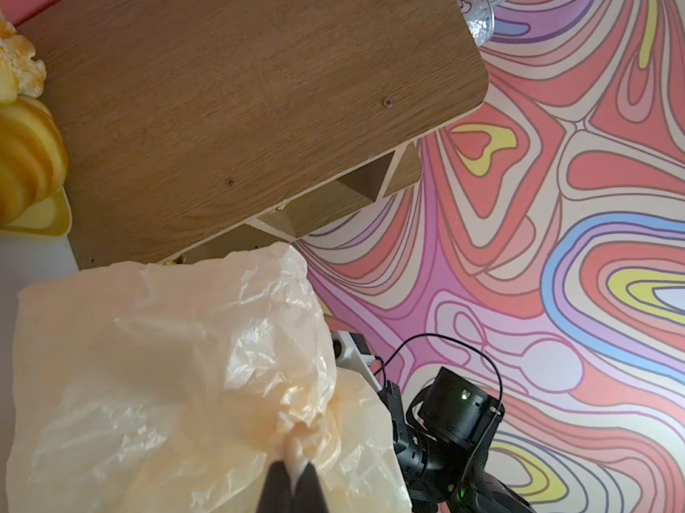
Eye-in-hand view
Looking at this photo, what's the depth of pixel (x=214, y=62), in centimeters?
Looks like 36.5 centimeters.
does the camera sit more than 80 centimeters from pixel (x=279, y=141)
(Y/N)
N
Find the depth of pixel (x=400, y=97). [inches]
About 14.3 inches.
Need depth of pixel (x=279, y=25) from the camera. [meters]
The camera is 0.366 meters from pixel (x=279, y=25).
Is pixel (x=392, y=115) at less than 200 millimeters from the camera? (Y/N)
N
